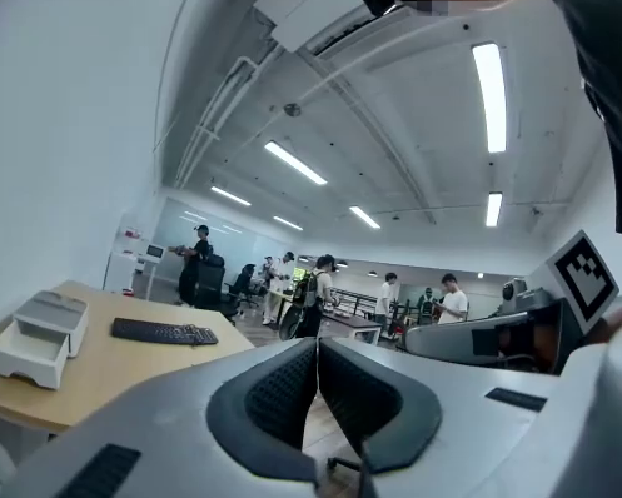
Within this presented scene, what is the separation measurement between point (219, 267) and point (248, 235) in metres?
2.792

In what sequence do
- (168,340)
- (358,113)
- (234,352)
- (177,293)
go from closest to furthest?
(168,340), (234,352), (358,113), (177,293)

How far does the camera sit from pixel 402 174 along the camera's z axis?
3.072 m

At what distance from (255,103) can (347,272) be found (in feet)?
15.654

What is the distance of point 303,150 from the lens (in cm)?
347.1

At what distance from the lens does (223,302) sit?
267.2 cm

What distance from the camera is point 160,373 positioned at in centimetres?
41.2

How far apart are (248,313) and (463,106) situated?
5.220 m

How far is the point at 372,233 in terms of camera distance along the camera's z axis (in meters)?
5.467

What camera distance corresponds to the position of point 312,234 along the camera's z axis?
235.87 inches

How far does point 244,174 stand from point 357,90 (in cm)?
397.7

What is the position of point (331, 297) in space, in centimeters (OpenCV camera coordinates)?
(24.0, 58.2, 222.6)

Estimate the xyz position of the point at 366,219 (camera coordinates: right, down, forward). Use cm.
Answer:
(122.7, -65.6, 407.7)

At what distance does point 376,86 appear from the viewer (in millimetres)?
1726

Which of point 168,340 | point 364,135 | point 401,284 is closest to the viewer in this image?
point 168,340

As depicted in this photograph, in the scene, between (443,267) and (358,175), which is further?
(443,267)

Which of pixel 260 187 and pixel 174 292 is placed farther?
pixel 260 187

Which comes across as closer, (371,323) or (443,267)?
(371,323)

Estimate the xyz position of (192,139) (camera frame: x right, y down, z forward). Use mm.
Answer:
(-1768, -1621, 2294)

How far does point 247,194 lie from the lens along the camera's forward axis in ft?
17.080

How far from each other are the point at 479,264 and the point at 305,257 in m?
4.910

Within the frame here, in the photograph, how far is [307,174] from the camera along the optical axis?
2.913 metres

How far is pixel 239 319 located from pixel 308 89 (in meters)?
4.036
